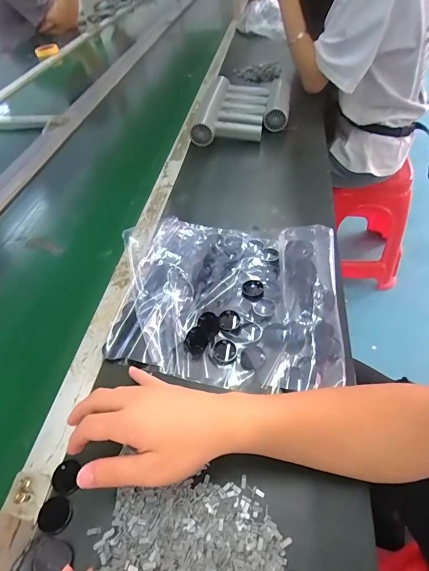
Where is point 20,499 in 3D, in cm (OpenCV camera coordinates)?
(-19.0, 21.0, 33.9)

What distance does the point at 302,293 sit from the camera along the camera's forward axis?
47.9 centimetres

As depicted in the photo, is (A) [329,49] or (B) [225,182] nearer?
(B) [225,182]

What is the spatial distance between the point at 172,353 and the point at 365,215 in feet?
4.310

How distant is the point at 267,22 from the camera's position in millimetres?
1254

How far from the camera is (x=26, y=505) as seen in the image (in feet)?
1.098

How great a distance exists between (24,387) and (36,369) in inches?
1.22

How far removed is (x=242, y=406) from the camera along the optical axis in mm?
310

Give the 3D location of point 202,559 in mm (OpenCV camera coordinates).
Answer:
(-10, 237, 298)

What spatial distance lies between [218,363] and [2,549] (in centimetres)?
25.6

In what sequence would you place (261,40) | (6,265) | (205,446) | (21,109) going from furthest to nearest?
(21,109)
(261,40)
(6,265)
(205,446)

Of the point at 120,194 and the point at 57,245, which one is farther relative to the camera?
the point at 120,194

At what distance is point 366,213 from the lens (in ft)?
4.801

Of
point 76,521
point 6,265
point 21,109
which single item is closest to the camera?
point 76,521

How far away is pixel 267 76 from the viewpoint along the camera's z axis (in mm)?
1045

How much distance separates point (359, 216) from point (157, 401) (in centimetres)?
140.2

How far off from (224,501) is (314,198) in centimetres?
54.8

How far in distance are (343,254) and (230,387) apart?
1.206 meters

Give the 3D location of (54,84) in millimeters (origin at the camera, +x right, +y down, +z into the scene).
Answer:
(-831, -1043, 1792)

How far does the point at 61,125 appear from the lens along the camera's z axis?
974mm

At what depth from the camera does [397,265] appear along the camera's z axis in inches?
49.44

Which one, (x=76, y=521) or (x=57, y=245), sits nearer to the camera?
(x=76, y=521)

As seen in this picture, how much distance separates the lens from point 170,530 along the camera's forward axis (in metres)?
0.312
